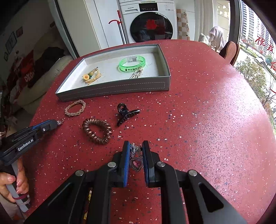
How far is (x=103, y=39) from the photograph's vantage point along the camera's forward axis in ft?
3.058

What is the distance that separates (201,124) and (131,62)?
0.256 metres

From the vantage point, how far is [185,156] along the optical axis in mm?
132

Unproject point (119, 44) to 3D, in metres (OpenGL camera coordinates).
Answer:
(-0.195, 0.918, -1.093)

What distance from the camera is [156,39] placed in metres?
0.989

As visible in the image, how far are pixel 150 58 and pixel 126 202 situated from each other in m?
0.353

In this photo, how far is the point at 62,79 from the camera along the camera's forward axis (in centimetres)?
36.0

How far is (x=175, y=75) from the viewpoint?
233 millimetres

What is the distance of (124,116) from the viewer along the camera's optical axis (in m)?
0.170

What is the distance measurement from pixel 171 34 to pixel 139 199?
142.6 cm

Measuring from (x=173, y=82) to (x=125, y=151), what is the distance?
19.3 centimetres

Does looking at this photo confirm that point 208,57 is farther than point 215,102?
Yes

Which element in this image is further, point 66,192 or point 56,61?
point 56,61

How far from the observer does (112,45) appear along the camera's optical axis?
1096 mm

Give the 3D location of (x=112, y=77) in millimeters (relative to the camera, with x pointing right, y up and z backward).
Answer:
(-59, 105, -259)

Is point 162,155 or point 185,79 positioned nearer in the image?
point 162,155

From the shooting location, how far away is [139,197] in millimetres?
111
